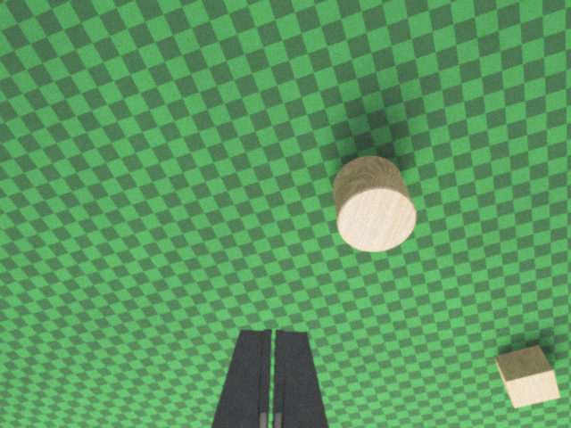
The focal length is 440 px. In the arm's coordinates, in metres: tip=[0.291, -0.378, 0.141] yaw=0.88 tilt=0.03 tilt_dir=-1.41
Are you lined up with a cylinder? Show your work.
Cylinder: at (373, 204)
Spot straight below the gripper: (287, 117)
Offset right in the image ≈ 0.050 m
Offset up in the image ≈ -0.032 m
Image right, in the arm's axes = (cos(yaw), sin(yaw)) = (cos(0.88), sin(0.88)) = (0.637, 0.771)
Image up, in the arm's axes = (-sin(yaw), cos(yaw)) = (-0.771, 0.637)
Move = offset right × image right + offset up × image up = 0.050 × (0.637, 0.771) + (-0.032) × (-0.771, 0.637) = (0.057, 0.018) m
New position = tip + move = (0.291, -0.378) + (0.057, 0.018) = (0.348, -0.360) m
Length of the move = √(0.057² + 0.018²) = 0.060 m
Lined up (within 0.02 m)? 0.060 ≥ 0.02, so no
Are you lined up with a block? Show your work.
Block: at (527, 376)
Spot straight below the gripper: (287, 117)
Offset right in the image ≈ 0.194 m
Offset up in the image ≈ -0.191 m
Image right, in the arm's axes = (cos(yaw), sin(yaw)) = (cos(0.88), sin(0.88)) = (0.637, 0.771)
Image up, in the arm's axes = (-sin(yaw), cos(yaw)) = (-0.771, 0.637)
Move = offset right × image right + offset up × image up = 0.194 × (0.637, 0.771) + (-0.191) × (-0.771, 0.637) = (0.271, 0.028) m
New position = tip + move = (0.291, -0.378) + (0.271, 0.028) = (0.562, -0.350) m
Length of the move = √(0.271² + 0.028²) = 0.272 m
Lined up (within 0.02 m)? 0.272 ≥ 0.02, so no
